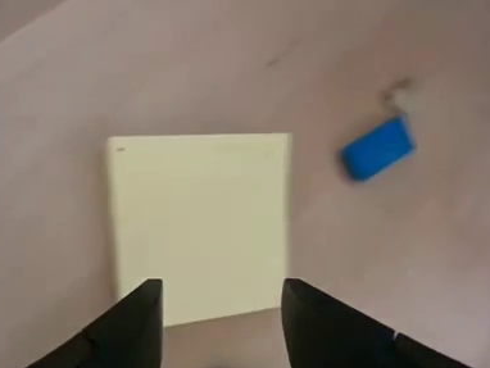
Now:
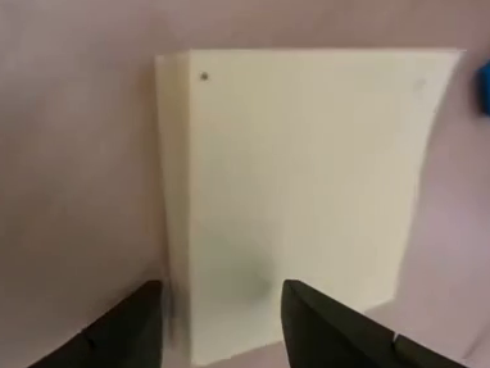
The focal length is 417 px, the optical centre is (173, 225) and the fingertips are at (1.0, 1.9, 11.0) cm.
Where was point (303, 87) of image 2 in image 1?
[187, 156]
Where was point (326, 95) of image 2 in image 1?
[205, 160]
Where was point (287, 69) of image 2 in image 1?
[175, 146]
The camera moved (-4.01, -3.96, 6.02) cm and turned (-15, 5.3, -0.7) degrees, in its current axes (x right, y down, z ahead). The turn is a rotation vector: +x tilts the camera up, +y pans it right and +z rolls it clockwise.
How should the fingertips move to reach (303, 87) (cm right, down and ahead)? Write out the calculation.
Same point in image 1: (187, 156)
Lens distortion: small
Without the rotation = (187, 156) rotated by (15, -5.3, 0.7) degrees = (149, 36)
Shift in x = 149 - 303 = -154 px
Pixels from centre = 149 - 173 = -24 px
Depth = (focal length * move right - pixels from centre * move ahead) / shift = (417 * (-4.01) - (-24) * 6.02) / (-154) = (-1672.17 - (-144.48)) / (-154) = -1527.69 / (-154) = 9.9 cm
Right of the camera = (x - centre x) * depth / focal length = (303 - 173) * 9.9 / 417 = 3.1 cm
Down from the camera = (y - centre y) * depth / focal length = (87 - 225) * 9.9 / 417 = -3.3 cm
From the fingertips = (right, down, depth) - fingertips = (3.1, -3.3, 9.9) - (1.0, 1.9, 11.0) = (2.1, -5.2, -1.1) cm
Between the fingers? no
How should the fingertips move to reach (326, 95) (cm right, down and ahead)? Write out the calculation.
Same point in image 1: (205, 160)
Lens distortion: small
Without the rotation = (205, 160) rotated by (15, -5.3, 0.7) degrees = (169, 41)
Shift in x = 169 - 326 = -157 px
Pixels from centre = 169 - 173 = -4 px
Depth = (focal length * move right - pixels from centre * move ahead) / shift = (417 * (-4.01) - (-4) * 6.02) / (-157) = (-1672.17 - (-24.08)) / (-157) = -1648.09 / (-157) = 10.5 cm
Right of the camera = (x - centre x) * depth / focal length = (326 - 173) * 10.5 / 417 = 3.9 cm
Down from the camera = (y - centre y) * depth / focal length = (95 - 225) * 10.5 / 417 = -3.3 cm
From the fingertips = (right, down, depth) - fingertips = (3.9, -3.3, 10.5) - (1.0, 1.9, 11.0) = (2.9, -5.2, -0.5) cm
Between the fingers? no
